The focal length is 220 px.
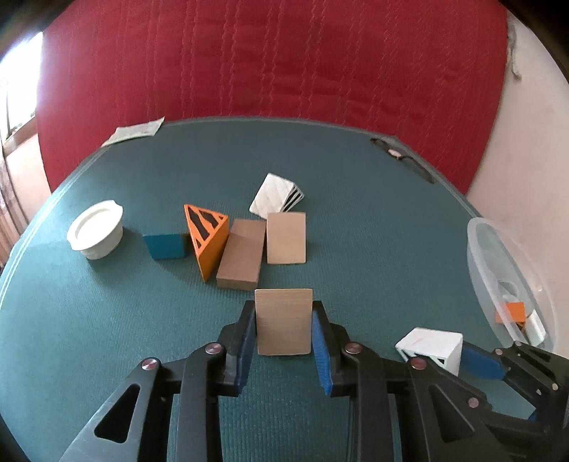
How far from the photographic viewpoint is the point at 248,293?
144 mm

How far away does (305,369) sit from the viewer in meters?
0.112

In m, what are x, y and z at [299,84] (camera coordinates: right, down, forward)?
(0.033, -0.399, 0.420)

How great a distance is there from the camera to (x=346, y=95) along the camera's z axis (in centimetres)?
44.4

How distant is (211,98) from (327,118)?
0.969 feet

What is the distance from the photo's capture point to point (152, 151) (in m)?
0.290

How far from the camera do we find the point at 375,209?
0.233m

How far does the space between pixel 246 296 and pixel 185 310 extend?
0.042m

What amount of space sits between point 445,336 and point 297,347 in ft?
0.312

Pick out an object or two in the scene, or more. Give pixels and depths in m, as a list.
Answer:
- upright wooden block (283, 322): 0.109 m

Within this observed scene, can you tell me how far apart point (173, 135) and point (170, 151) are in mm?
90

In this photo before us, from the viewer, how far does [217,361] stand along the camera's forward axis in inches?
2.84

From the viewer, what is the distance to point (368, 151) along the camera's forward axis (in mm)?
374

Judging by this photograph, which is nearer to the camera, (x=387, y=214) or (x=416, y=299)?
(x=416, y=299)

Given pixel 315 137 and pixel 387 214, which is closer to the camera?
pixel 387 214

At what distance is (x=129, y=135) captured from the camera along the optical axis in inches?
13.37

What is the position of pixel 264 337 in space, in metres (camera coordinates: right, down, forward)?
(-0.011, 0.047, 0.110)

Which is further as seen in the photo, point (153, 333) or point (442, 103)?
point (442, 103)
